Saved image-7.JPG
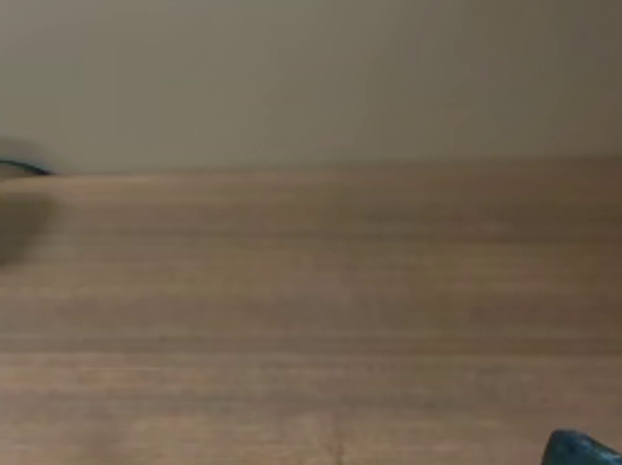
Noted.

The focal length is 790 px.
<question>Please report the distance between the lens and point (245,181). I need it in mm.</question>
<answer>Its depth is about 621 mm.</answer>
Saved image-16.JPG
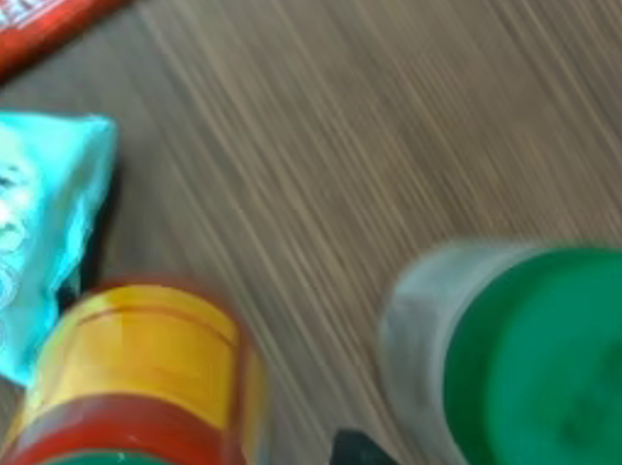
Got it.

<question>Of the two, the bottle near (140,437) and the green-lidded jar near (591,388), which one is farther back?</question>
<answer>My answer is the green-lidded jar.</answer>
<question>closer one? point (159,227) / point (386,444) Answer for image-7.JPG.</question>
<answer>Looks like point (386,444).</answer>
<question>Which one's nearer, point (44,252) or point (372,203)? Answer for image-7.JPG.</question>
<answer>The nearer one is point (44,252).</answer>
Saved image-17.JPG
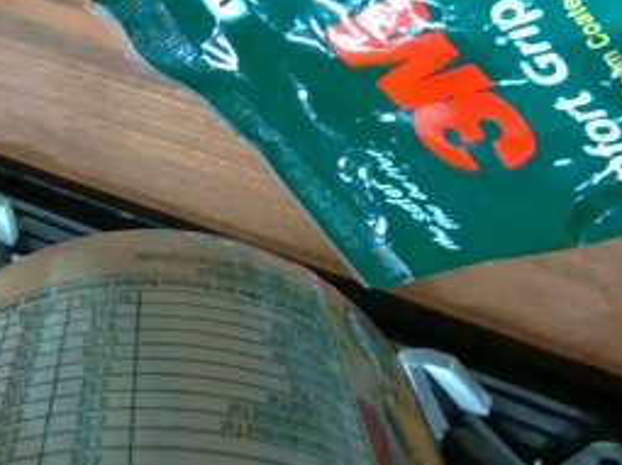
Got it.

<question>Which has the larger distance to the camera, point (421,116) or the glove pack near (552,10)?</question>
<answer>Point (421,116), it's more distant.</answer>
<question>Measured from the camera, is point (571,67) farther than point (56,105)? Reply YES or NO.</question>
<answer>NO.</answer>
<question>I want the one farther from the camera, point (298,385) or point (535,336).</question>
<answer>Point (535,336) is more distant.</answer>
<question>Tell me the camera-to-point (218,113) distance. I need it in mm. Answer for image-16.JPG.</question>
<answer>252 mm.</answer>
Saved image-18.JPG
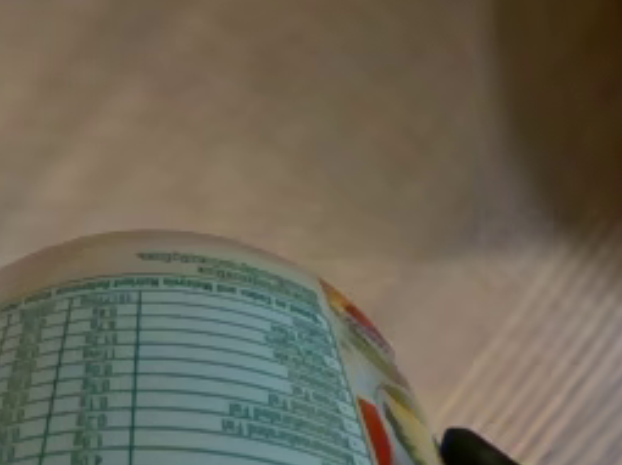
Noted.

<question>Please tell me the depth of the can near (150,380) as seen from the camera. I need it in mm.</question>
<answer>Close to 71 mm.</answer>
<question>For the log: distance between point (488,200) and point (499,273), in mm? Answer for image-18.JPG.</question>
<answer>Approximately 17 mm.</answer>
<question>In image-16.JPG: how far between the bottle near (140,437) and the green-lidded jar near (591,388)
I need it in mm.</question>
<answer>I get 123 mm.</answer>
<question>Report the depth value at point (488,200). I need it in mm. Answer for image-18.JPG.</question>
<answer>Its depth is about 196 mm.</answer>
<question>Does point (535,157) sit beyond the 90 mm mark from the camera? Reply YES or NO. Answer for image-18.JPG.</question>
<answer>YES.</answer>
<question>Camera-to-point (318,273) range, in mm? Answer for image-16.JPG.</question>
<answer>Close to 260 mm.</answer>
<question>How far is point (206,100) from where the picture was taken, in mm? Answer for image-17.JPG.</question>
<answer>Somewhere near 262 mm.</answer>
